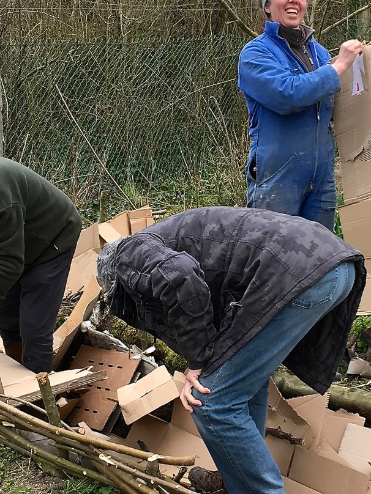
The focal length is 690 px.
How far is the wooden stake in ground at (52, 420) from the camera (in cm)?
271.5
